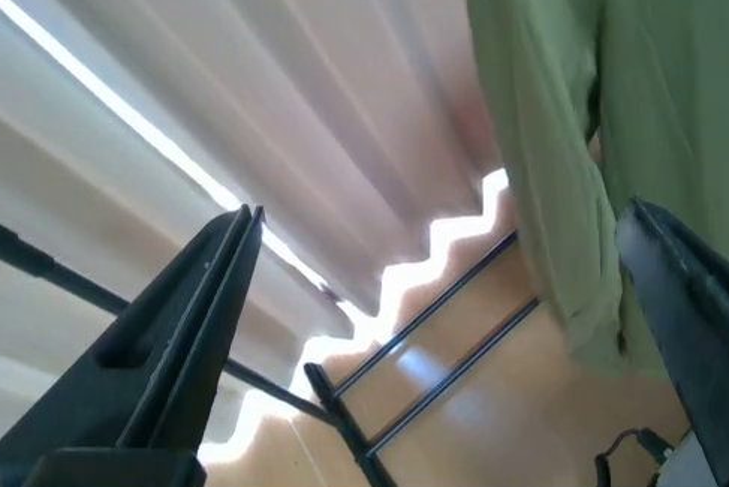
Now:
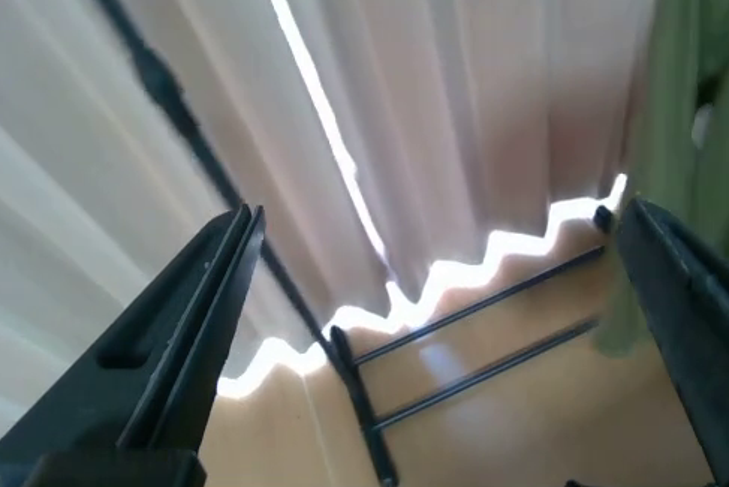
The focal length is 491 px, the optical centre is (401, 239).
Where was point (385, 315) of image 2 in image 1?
[351, 336]
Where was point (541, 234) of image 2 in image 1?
[479, 212]
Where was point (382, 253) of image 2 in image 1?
[324, 284]
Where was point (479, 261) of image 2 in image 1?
[426, 255]
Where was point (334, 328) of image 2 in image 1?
[308, 365]
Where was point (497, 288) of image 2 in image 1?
[454, 276]
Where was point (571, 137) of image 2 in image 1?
[473, 112]
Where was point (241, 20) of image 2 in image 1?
[77, 123]
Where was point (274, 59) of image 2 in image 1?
[128, 148]
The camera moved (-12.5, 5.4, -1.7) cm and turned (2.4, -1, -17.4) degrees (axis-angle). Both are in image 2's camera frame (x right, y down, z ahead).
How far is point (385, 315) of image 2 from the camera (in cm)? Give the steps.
Same point in image 1: (351, 336)
Lens distortion: small
With the camera's turn undone = (351, 336) rotated by (-2.4, 1, 17.4) degrees = (329, 339)
Shift in x = 329 - 385 = -56 px
Pixels from centre = 329 - 401 = -72 px
Depth = (focal length * move right - pixels from centre * move ahead) / shift = (491 * (-12.5) - (-72) * (-1.7)) / (-56) = (-6137.5 - 122.4) / (-56) = -6259.9 / (-56) = 111.8 cm
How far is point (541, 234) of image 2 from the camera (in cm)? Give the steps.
Same point in image 1: (479, 212)
Lens distortion: small
With the camera's turn undone = (479, 212) rotated by (-2.4, 1, 17.4) degrees = (489, 258)
Shift in x = 489 - 541 = -52 px
Pixels from centre = 489 - 401 = 88 px
Depth = (focal length * move right - pixels from centre * move ahead) / shift = (491 * (-12.5) - 88 * (-1.7)) / (-52) = (-6137.5 - (-149.6)) / (-52) = -5987.9 / (-52) = 115.2 cm
